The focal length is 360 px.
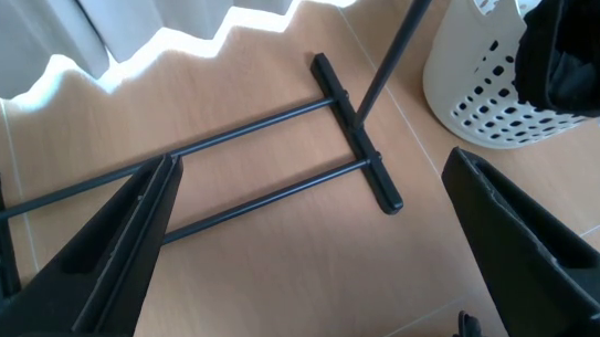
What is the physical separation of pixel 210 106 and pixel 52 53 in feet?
1.131

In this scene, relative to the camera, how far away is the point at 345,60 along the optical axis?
91.3 centimetres

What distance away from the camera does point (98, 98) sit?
81.1 centimetres

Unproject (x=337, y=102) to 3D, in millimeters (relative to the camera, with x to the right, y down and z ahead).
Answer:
(84, -151, 836)

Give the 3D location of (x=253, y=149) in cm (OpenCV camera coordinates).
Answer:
(-10.4, -4.2, 80.0)

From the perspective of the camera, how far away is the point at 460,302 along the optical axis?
725 mm

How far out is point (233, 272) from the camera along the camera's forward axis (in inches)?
27.73

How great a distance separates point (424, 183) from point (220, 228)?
452mm

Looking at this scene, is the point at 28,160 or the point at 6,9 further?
the point at 28,160

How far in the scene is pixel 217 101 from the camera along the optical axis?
32.99 inches

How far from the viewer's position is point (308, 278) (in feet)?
2.340

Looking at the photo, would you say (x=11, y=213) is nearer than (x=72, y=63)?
Yes

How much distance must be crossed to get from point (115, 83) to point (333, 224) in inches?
23.35

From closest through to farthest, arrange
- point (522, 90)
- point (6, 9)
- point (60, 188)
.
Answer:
point (522, 90)
point (6, 9)
point (60, 188)

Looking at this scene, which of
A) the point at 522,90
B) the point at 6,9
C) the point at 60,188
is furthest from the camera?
the point at 60,188

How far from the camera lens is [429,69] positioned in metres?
0.848

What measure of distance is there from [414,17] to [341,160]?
0.370 metres

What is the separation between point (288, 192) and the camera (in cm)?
75.6

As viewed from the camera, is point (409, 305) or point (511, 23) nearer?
point (511, 23)

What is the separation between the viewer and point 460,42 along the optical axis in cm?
68.2

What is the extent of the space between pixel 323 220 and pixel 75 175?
0.530 meters

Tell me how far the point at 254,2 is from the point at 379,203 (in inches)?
22.16

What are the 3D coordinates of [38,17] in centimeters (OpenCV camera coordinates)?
(-48.8, -28.2, 65.7)
